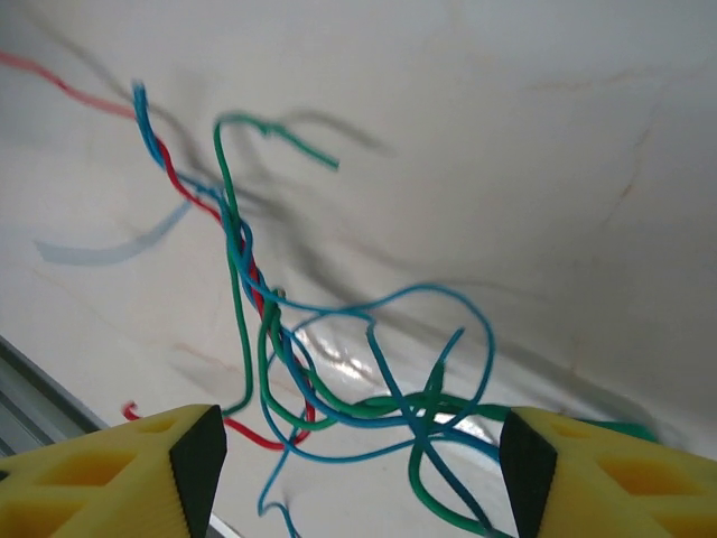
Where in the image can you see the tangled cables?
(248, 263)

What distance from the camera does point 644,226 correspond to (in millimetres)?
129

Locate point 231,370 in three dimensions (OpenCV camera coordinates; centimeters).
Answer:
(-5.7, 4.6, 20.1)

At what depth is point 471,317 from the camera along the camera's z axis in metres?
0.152

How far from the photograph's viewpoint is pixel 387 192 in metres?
0.164

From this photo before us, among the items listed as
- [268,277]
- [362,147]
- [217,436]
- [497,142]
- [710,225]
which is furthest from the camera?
[268,277]

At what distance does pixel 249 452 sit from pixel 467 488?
0.320 feet

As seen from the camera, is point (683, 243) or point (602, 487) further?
point (683, 243)

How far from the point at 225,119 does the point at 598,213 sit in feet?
0.509

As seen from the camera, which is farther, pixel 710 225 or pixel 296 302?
pixel 296 302

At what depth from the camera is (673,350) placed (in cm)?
12.7

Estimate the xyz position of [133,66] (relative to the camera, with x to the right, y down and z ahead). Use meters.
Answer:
(-0.113, -0.103, 0.222)

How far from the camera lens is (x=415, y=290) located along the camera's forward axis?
16.1 cm

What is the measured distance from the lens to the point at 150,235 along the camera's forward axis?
221 mm

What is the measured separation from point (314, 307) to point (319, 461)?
0.208ft

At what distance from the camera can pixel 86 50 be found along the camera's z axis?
0.780 ft

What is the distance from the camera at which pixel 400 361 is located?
0.540ft
